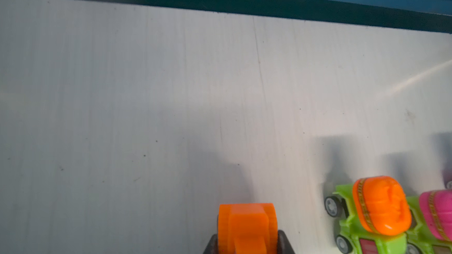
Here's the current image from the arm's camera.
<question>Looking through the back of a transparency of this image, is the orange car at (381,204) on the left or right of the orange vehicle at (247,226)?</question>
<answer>left</answer>
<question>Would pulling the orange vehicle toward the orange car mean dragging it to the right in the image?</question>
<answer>yes</answer>
